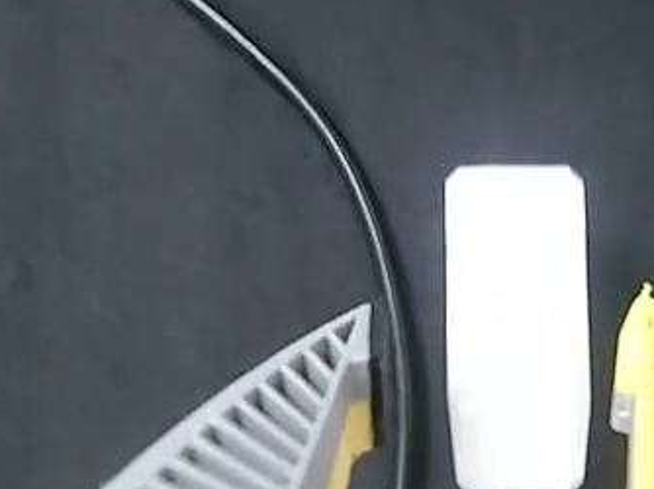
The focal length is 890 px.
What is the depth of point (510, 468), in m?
0.120
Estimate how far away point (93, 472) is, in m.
0.146
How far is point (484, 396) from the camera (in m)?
0.120
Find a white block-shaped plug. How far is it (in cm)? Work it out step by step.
Position in the image: (515, 218)
Edge pixels: (446, 354), (587, 352)
Span in pixels = √((587 − 446)² + (354 − 352)²) = 141 px
Actual span ≈ 1.9 cm
Depth = focal length × actual span / span in pixels = 890 × 1.9 / 141 = 12.0 cm
